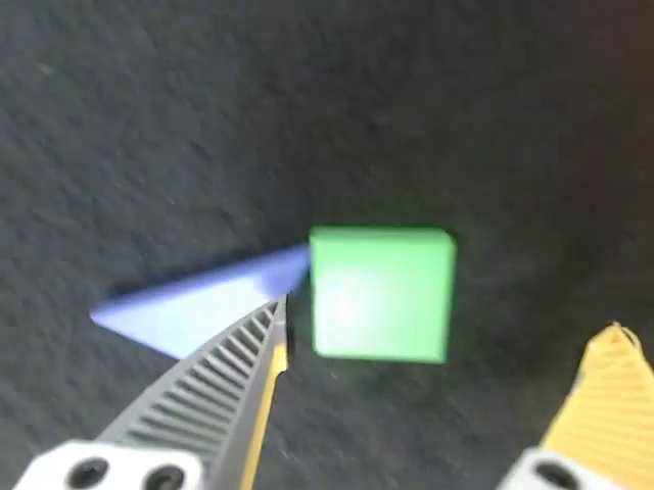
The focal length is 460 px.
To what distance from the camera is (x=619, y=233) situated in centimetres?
11.6

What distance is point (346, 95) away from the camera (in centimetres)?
10.9

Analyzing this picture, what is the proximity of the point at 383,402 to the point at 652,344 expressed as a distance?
0.247 ft

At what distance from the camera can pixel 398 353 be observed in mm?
128

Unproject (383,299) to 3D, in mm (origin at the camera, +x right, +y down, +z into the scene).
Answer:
(18, 16, 123)

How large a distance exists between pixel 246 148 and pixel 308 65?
2.4 cm

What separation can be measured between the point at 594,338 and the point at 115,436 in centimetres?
12.0

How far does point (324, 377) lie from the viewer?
13.7 centimetres

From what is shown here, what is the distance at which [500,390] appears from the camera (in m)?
0.135

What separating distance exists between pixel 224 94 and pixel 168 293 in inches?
2.24

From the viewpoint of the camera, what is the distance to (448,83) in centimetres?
10.6

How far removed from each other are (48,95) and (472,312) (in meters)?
0.122

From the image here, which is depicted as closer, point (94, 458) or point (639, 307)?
point (94, 458)

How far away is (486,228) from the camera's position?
0.117m

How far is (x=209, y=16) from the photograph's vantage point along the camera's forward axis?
10.5 cm

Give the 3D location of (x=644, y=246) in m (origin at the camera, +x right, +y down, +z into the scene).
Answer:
(0.082, 0.002, 0.116)

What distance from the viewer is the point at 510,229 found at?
0.383ft

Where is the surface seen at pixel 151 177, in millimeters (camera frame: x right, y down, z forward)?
(-42, -16, 119)

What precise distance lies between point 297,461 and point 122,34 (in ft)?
0.434

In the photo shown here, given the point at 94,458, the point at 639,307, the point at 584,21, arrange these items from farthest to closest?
the point at 639,307 > the point at 584,21 > the point at 94,458

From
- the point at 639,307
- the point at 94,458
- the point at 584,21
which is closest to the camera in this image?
the point at 94,458

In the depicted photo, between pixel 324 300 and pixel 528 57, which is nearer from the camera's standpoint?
pixel 528 57
